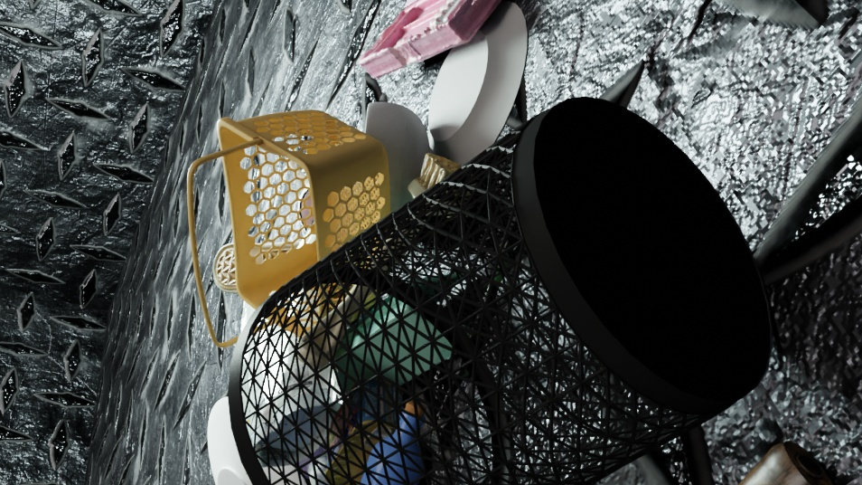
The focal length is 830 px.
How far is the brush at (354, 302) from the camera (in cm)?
66.5
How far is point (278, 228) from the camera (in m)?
0.65
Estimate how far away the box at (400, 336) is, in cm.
76.2
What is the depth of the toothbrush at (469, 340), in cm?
67.2
